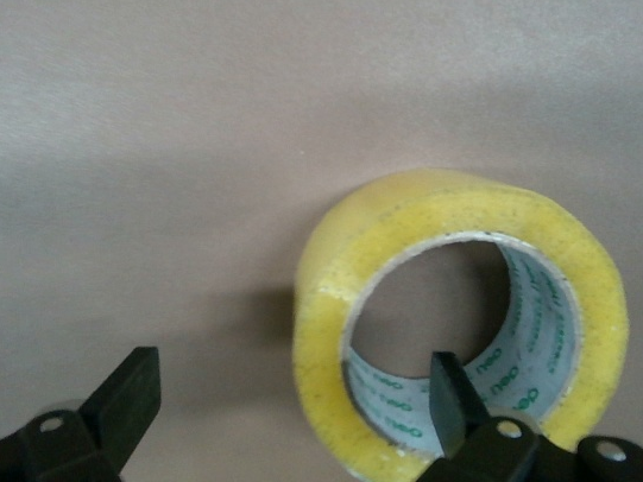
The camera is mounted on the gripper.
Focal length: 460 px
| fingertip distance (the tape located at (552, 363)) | 0.091 m |
